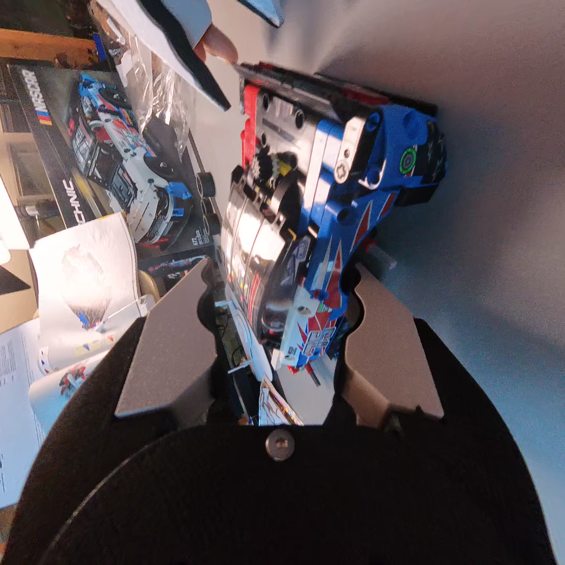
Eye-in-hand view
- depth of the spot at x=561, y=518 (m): 0.09
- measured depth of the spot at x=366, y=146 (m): 0.08
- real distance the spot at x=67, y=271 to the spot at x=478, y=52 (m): 0.60
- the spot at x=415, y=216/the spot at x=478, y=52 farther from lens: spot at x=415, y=216
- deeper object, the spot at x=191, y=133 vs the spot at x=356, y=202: spot at x=191, y=133
